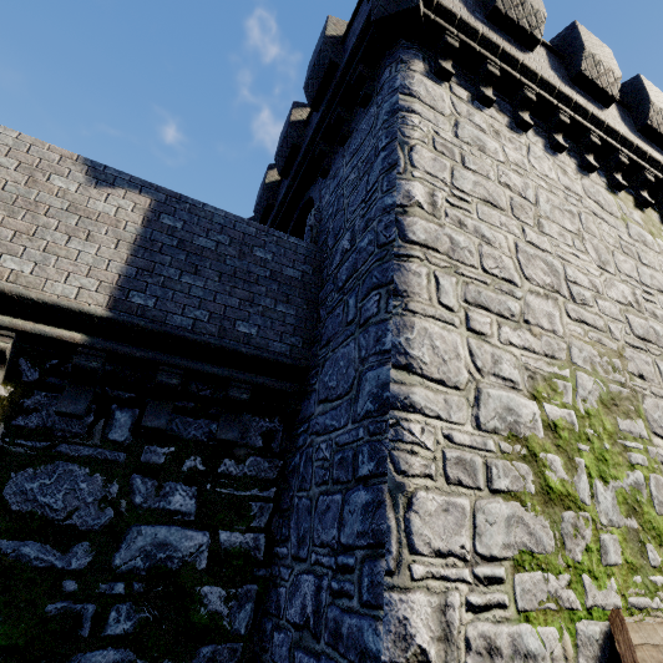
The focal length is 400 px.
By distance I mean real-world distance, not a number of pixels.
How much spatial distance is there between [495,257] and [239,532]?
5.38m

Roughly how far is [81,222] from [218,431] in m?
3.62

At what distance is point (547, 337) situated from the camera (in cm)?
550

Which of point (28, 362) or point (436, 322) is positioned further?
point (28, 362)

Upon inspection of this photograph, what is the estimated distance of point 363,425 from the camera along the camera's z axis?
14.0 ft

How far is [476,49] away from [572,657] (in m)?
9.35

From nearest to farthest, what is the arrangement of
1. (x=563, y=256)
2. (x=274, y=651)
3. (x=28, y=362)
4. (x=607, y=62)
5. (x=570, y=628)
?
(x=570, y=628), (x=274, y=651), (x=28, y=362), (x=563, y=256), (x=607, y=62)

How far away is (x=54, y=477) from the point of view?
5123 millimetres

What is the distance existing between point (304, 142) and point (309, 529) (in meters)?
9.85

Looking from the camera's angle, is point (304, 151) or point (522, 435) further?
point (304, 151)

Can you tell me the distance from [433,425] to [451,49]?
7.06 metres

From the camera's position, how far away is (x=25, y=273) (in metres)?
5.45

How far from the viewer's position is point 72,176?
6.25 meters

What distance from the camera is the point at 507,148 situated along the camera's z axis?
728cm

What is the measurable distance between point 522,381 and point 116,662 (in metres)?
5.77

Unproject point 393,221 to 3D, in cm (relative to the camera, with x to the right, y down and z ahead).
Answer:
(84, -148, 532)

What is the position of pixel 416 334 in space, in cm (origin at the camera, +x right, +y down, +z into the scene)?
(98, 4, 449)

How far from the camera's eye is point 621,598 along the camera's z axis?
419 centimetres

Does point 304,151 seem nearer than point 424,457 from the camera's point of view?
No

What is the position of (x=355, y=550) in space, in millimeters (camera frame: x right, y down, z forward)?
(236, 2042, 3709)

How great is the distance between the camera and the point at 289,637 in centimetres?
449

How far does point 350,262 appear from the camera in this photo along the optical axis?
6.14 metres

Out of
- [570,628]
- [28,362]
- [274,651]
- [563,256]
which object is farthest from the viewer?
[563,256]
